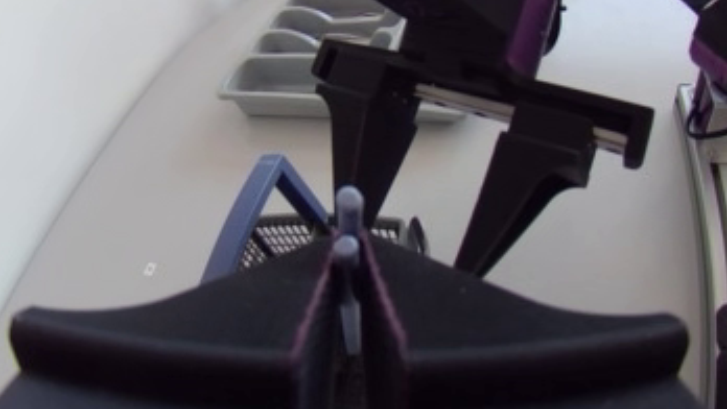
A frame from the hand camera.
distance from the point at column 406, row 201 to the point at column 387, row 1 (millimeters)	371
the point at column 109, row 199 camera depth (millimeters)	666
measured distance the point at column 698, row 46 to the point at column 109, row 199 (millimeters)	797
distant one of the point at column 698, row 46, the point at column 406, row 201	point at column 406, row 201
